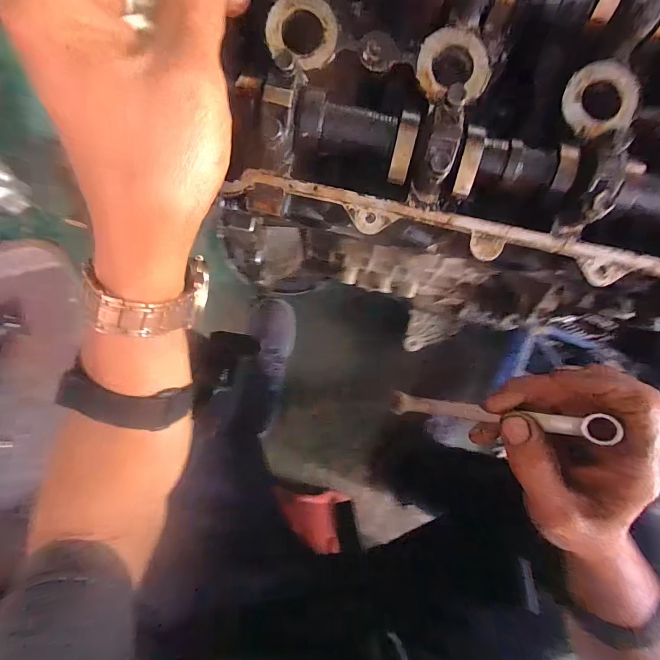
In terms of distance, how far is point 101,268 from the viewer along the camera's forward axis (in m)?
0.158

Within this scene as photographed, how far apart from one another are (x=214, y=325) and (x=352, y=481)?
0.417 meters

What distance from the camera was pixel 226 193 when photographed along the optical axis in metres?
0.220

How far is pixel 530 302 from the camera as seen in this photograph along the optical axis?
0.409 metres

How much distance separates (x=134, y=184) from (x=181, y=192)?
0.015 metres

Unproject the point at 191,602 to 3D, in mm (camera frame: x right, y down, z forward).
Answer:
(-131, 258, 353)

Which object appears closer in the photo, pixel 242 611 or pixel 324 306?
pixel 242 611

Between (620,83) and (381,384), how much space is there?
0.675 m

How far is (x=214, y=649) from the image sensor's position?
0.342m

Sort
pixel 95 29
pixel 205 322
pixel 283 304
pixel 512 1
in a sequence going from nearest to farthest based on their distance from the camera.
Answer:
pixel 95 29 < pixel 512 1 < pixel 205 322 < pixel 283 304

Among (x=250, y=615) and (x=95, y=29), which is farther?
(x=250, y=615)

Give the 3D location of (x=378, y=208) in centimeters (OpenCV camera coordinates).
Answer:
(2.9, -7.1, 21.9)

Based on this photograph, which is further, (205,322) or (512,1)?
(205,322)

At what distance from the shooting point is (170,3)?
0.423 ft

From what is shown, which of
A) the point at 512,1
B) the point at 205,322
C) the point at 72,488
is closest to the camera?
the point at 512,1

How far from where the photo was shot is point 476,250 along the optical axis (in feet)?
0.733

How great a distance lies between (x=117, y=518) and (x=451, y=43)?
34.9 centimetres

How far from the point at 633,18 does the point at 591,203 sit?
3.78 inches

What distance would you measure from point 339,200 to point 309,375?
605mm

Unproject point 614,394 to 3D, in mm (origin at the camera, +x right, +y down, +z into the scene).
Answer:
(138, 31, 180)

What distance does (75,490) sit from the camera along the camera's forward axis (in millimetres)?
225

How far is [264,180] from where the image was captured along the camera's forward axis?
21.9cm

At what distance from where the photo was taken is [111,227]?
0.147m
